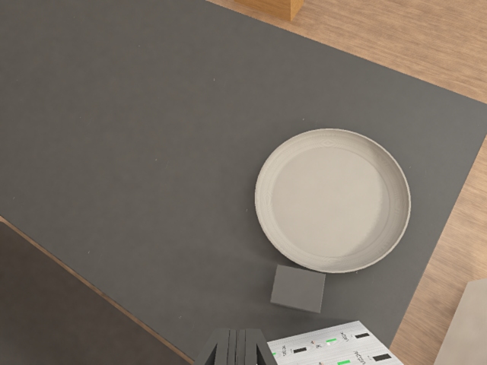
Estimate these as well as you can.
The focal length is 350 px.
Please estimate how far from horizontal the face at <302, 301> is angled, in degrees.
0 deg
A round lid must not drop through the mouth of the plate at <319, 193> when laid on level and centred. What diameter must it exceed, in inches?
8.3 inches
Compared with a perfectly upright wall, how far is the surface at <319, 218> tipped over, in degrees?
90 deg
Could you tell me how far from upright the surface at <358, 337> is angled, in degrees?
12 deg
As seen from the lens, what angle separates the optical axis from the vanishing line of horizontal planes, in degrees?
68 deg
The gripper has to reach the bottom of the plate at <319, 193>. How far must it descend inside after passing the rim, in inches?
0.7 inches
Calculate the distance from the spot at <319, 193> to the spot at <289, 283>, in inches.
6.0 inches
